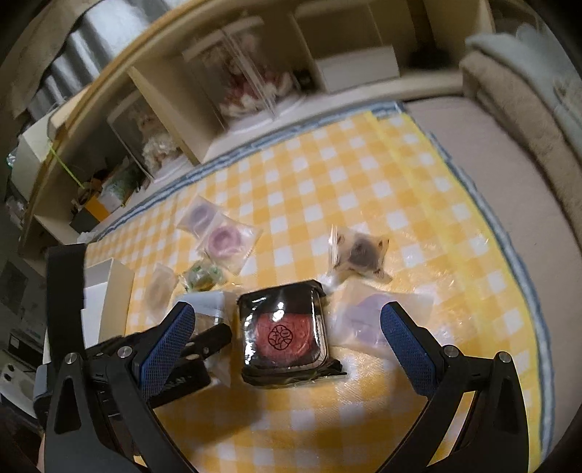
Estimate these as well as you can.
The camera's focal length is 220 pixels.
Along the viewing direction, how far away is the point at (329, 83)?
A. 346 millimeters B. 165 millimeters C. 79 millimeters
A. 346 millimeters
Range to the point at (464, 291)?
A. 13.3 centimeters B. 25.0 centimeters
A. 13.3 centimeters
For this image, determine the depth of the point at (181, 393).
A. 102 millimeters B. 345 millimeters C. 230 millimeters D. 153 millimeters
A. 102 millimeters
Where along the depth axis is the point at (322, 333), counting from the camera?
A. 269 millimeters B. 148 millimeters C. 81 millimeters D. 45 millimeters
B. 148 millimeters
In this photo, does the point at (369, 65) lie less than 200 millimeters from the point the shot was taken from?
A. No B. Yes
A. No
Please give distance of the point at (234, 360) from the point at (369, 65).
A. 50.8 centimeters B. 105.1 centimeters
A. 50.8 centimeters
